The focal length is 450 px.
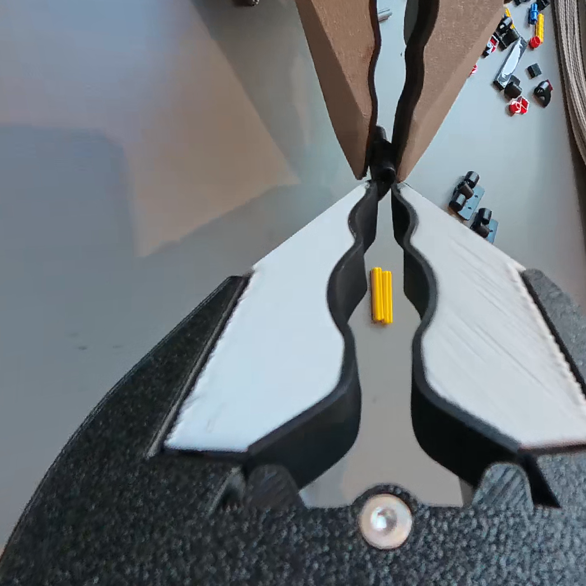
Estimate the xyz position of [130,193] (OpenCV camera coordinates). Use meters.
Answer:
(-0.055, -0.037, 0.173)

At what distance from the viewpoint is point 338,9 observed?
0.378ft

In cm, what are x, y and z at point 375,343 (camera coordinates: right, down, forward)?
(3.9, 2.1, 20.1)

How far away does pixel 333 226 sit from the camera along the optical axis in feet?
0.362

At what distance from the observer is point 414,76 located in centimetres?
12.5

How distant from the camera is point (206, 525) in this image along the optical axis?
5.9 cm

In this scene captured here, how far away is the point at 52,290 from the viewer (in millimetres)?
164

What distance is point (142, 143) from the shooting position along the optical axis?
0.574ft

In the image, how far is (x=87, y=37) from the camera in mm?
171

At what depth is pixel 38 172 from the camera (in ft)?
0.540

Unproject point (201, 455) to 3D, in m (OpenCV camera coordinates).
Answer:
(-0.011, 0.022, 0.071)

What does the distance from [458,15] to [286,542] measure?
0.427 feet

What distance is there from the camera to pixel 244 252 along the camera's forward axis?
7.26 inches
